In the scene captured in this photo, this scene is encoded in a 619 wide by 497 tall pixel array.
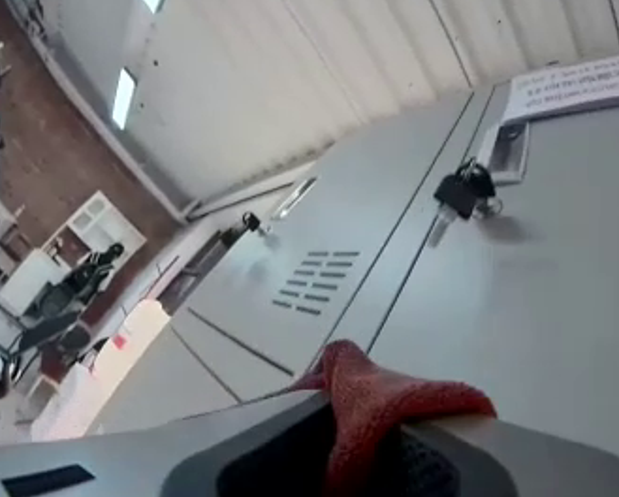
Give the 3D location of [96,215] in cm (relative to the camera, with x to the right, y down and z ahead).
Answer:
(-310.2, -47.1, 372.8)

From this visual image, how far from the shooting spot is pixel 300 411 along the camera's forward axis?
8.9 centimetres

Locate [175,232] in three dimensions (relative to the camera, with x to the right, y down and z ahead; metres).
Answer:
(-2.139, -0.253, 4.426)

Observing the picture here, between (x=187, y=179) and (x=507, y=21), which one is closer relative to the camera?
(x=507, y=21)

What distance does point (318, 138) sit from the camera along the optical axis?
6.868 feet

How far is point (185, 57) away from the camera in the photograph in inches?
86.77

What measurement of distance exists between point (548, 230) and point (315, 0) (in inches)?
71.30

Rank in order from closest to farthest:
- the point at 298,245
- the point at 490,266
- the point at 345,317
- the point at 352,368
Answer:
the point at 352,368 < the point at 490,266 < the point at 345,317 < the point at 298,245

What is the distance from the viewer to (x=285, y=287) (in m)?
0.245

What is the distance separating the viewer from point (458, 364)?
10.4cm

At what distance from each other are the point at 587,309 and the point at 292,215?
0.328 meters

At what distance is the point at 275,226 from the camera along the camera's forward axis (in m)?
0.377

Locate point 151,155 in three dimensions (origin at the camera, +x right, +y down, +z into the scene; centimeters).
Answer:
(-242.7, -139.9, 403.6)

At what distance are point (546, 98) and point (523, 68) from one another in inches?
49.49

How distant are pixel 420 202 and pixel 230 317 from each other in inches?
7.86

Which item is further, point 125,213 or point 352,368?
point 125,213

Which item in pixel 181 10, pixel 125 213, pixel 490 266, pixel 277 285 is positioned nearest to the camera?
pixel 490 266

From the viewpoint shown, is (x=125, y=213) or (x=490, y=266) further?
(x=125, y=213)

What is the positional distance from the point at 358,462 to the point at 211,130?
10.470 ft

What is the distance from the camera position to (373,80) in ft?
4.888

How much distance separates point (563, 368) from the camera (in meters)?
0.074

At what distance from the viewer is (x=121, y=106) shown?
2.817 m

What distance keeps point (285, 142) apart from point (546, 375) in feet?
8.105
